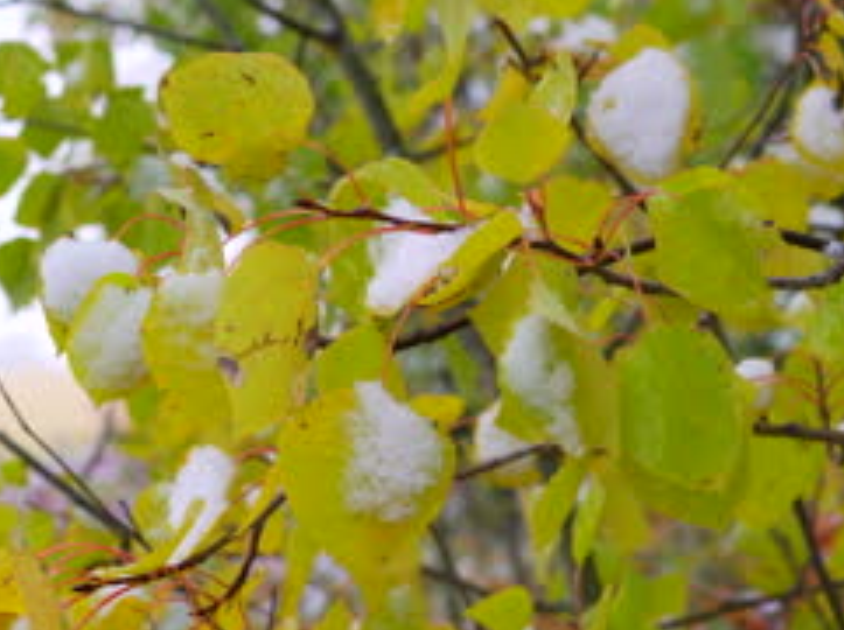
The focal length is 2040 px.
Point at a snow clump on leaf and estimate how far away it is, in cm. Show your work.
Position in the image: (390, 456)
Edge pixels: (383, 386), (397, 519)
Apparent size = sqrt((397 - 383)^2 + (519 - 386)^2) = 134 px
Actual size: about 3.2 cm
Depth = focal length * actual size / apparent size = 2040 * 3.2 / 134 = 48.7 cm
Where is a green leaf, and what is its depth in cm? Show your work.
Position in the image: (681, 421)
Edge pixels: (663, 327), (702, 519)
Apparent size = sqrt((702 - 663)^2 + (519 - 327)^2) = 196 px
Actual size: about 4.8 cm
Depth = focal length * actual size / apparent size = 2040 * 4.8 / 196 = 50.0 cm
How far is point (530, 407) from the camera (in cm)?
49.4
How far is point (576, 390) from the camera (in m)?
0.498
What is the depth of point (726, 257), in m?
0.503
